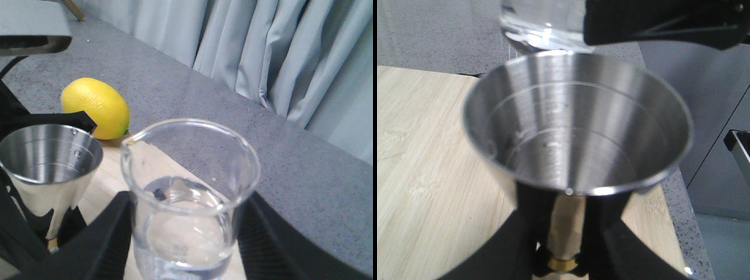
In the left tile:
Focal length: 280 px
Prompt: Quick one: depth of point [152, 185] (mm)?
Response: Depth: 142 millimeters.

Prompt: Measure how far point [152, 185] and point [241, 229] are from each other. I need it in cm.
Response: 5.1 centimeters

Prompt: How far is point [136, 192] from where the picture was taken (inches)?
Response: It's roughly 3.8 inches from the lens.

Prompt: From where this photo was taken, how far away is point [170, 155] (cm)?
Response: Its depth is about 13.8 centimeters.

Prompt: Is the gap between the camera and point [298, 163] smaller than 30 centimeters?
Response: no

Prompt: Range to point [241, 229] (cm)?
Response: About 11.1 centimeters from the camera.

